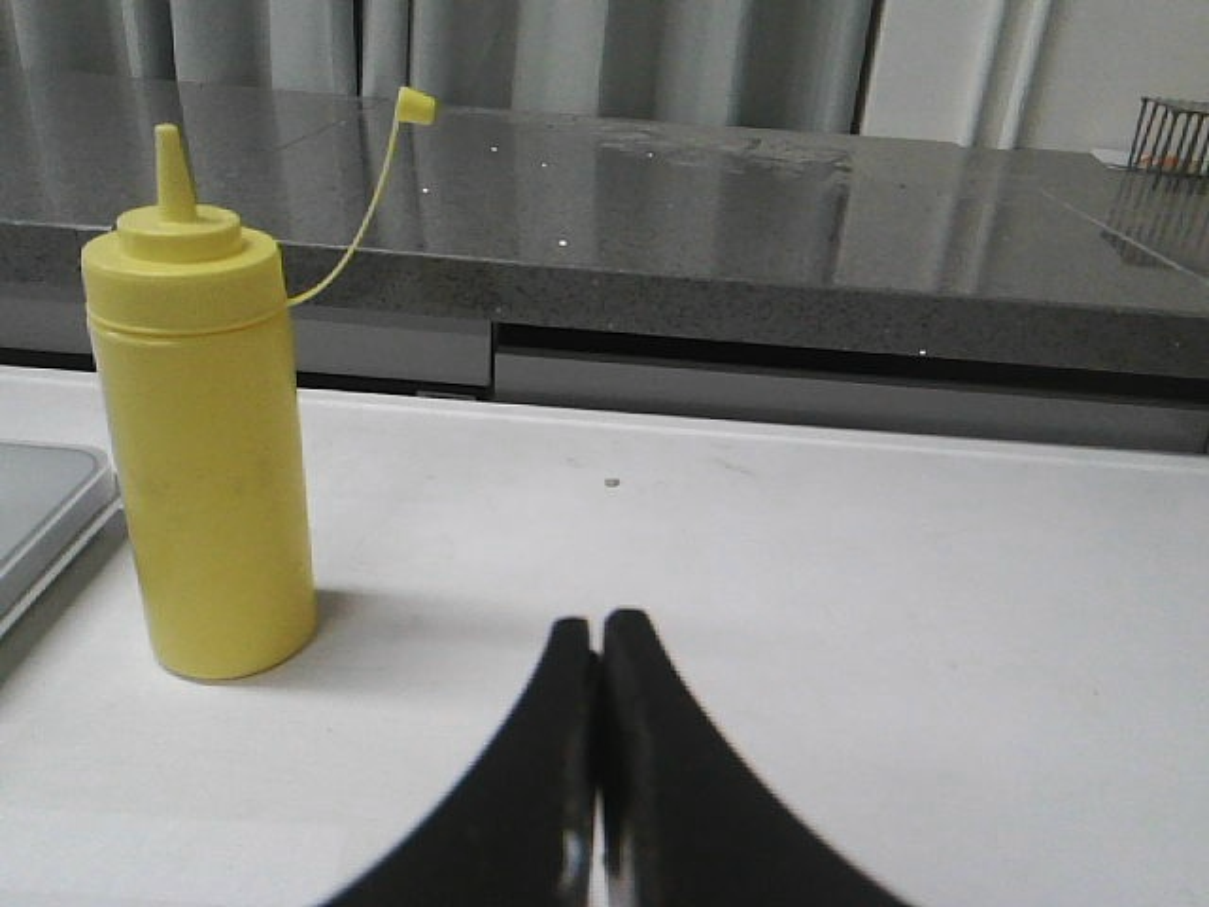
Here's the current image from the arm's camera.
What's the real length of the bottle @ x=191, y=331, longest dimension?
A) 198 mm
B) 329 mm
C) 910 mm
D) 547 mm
A
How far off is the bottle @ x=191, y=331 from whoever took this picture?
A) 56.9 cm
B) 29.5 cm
B
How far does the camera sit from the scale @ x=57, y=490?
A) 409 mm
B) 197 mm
A
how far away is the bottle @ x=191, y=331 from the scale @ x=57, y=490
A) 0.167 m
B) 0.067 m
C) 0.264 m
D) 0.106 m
A
